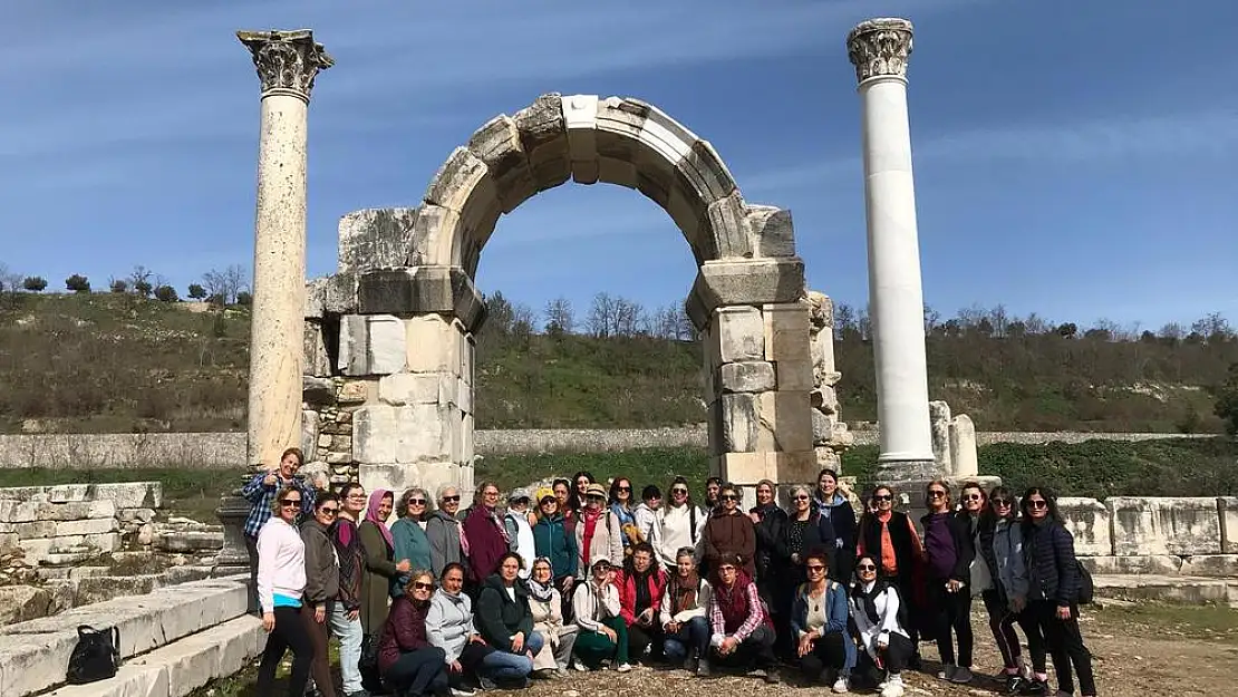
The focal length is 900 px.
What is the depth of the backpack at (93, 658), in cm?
494.5
